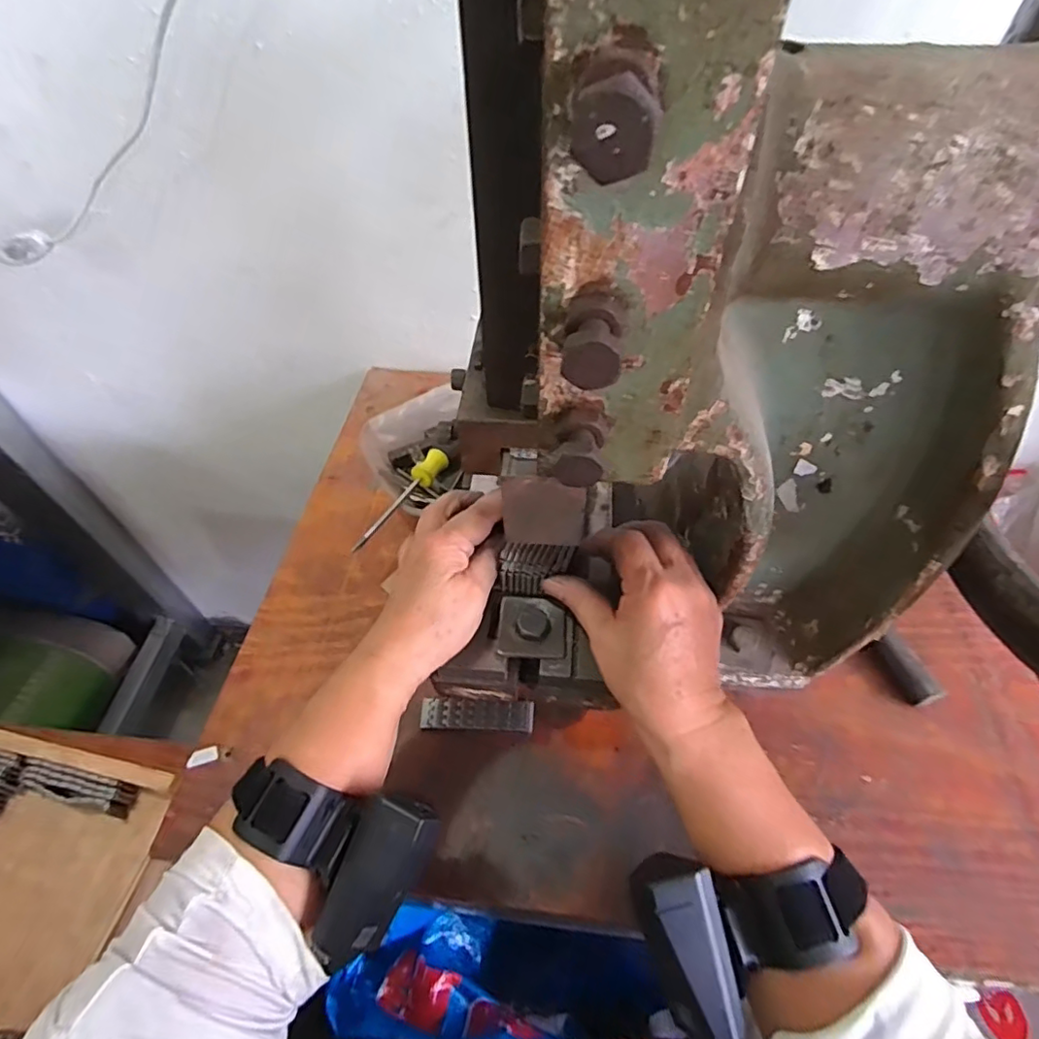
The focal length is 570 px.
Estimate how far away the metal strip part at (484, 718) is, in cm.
41.1
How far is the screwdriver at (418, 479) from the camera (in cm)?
48.8
